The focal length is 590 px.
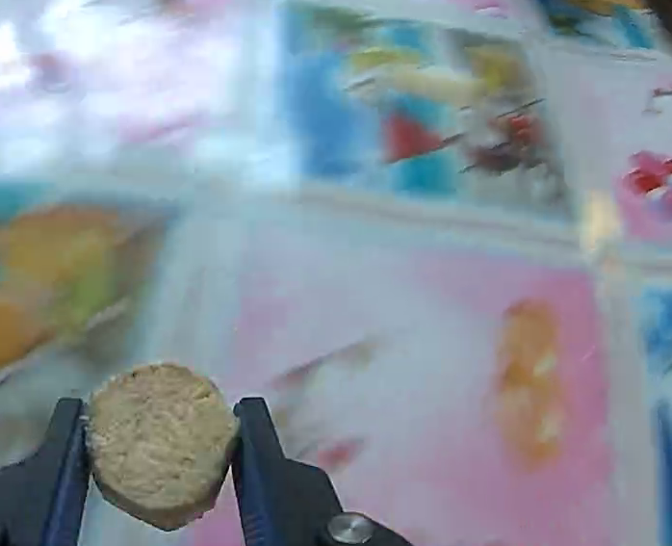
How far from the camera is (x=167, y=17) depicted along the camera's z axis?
253 millimetres

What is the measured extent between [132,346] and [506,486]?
0.116 m

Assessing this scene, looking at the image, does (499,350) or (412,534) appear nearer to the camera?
(412,534)

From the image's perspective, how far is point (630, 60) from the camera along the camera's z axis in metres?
0.298

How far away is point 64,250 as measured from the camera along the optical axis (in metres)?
0.174

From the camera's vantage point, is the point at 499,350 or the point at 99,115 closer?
the point at 499,350

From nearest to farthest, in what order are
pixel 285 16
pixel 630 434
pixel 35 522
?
1. pixel 35 522
2. pixel 630 434
3. pixel 285 16

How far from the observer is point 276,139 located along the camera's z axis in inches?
8.52

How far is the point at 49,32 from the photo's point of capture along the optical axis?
0.236 metres

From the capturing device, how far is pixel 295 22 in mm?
263

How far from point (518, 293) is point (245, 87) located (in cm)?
13.2

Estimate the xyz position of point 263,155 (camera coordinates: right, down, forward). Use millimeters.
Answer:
(-25, -42, 211)

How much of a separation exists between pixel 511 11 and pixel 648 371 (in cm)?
21.6

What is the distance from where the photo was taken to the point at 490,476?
15.9cm

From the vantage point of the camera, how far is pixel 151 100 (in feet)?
0.715

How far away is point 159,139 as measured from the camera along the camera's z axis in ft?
0.680

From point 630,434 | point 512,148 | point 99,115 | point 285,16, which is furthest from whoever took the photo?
point 285,16

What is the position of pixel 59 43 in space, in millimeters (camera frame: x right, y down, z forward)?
(-119, -105, 232)

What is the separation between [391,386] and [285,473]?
0.270 feet

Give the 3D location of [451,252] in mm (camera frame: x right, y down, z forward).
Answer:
(40, -7, 200)

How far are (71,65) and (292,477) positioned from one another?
0.208 metres

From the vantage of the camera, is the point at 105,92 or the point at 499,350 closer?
the point at 499,350

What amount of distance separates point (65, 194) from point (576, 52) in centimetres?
27.0
